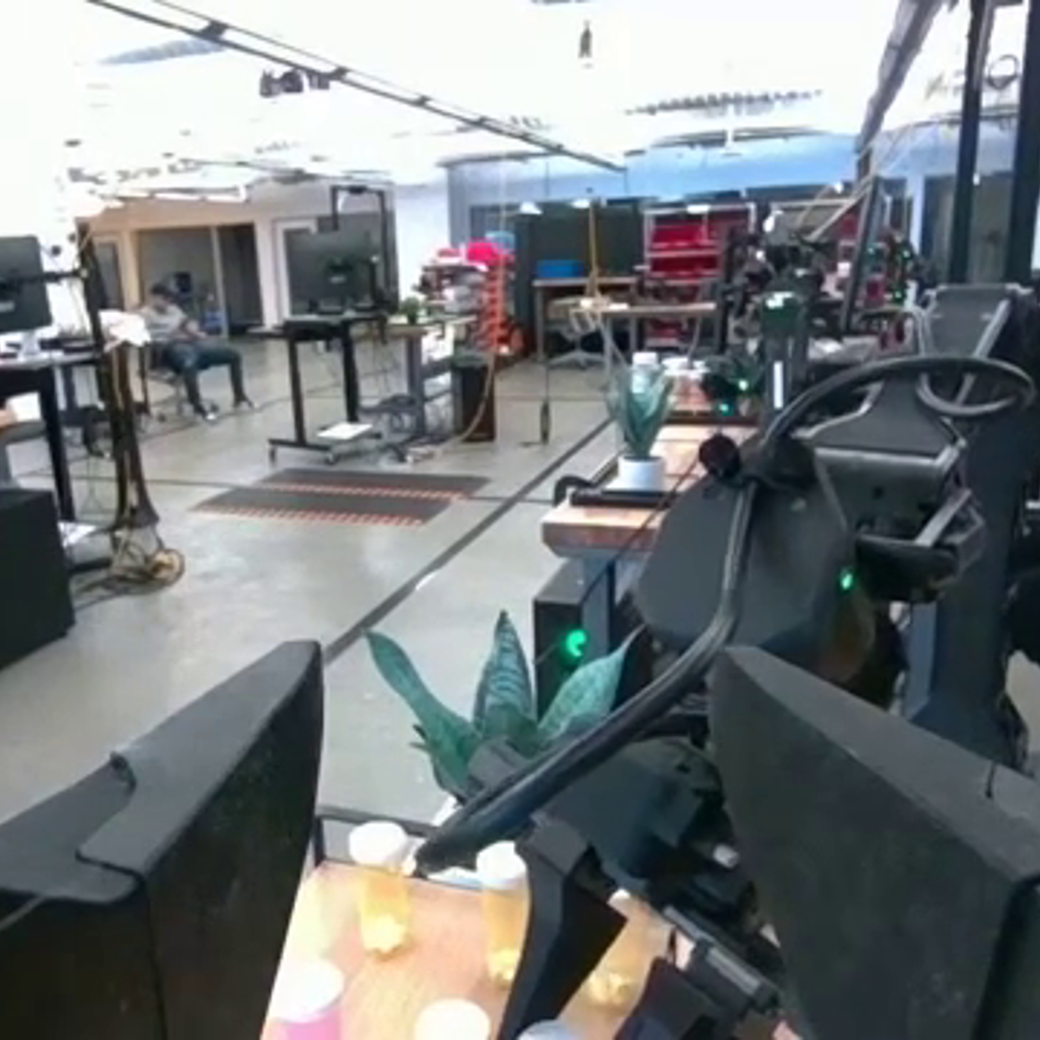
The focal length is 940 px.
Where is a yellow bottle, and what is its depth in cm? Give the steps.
Pixel: (377, 839)
Edge pixels: (377, 821), (382, 954)
Apparent span = √((382 − 377)² + (954 − 821)²) = 133 px
True span ≈ 6.5 cm
Depth = focal length × true span / apparent span = 940 × 6.5 / 133 = 45.9 cm
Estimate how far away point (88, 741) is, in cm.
278.0
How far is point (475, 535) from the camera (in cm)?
446.8
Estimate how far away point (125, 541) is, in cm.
417.9
